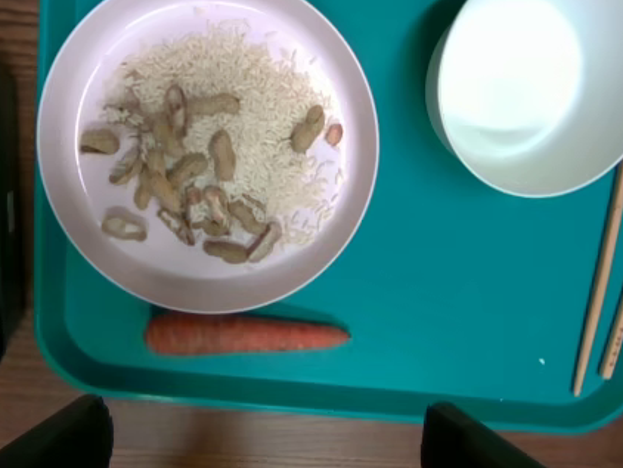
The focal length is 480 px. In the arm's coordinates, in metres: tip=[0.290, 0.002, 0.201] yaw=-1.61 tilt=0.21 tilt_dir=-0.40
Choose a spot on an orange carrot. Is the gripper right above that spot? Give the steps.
Orange carrot: pixel (183, 335)
Where the gripper would land: (242, 223)
Error right in the image ≈ -0.035 m
Error up in the image ≈ -0.065 m
Image right, in the arm's axes = (cos(yaw), sin(yaw)) = (cos(-1.61), sin(-1.61)) = (-0.039, -0.999)
Image up, in the arm's axes = (-sin(yaw), cos(yaw)) = (0.999, -0.039)
Move = error right * image right + error up * image up = -0.035 * (-0.039, -0.999) + (-0.065) * (0.999, -0.039) = (-0.064, 0.038) m
Target = tip + move = (0.290, 0.002) + (-0.064, 0.038) = (0.226, 0.040) m
Length of the move = sqrt((-0.064)^2 + 0.038^2) = 0.074 m
Lined up (within 0.02 m)? 0.074 >= 0.02, so no
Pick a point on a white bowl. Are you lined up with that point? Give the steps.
White bowl: pixel (548, 67)
Where the gripper would land: (242, 223)
Error right in the image ≈ 0.179 m
Error up in the image ≈ 0.091 m
Image right, in the arm's axes = (cos(yaw), sin(yaw)) = (cos(-1.61), sin(-1.61)) = (-0.039, -0.999)
Image up, in the arm's axes = (-sin(yaw), cos(yaw)) = (0.999, -0.039)
Move = error right * image right + error up * image up = 0.179 * (-0.039, -0.999) + 0.091 * (0.999, -0.039) = (0.084, -0.182) m
Target = tip + move = (0.290, 0.002) + (0.084, -0.182) = (0.374, -0.180) m
Length of the move = sqrt(0.084^2 + (-0.182)^2) = 0.200 m
Lined up (within 0.02 m)? 0.200 >= 0.02, so no
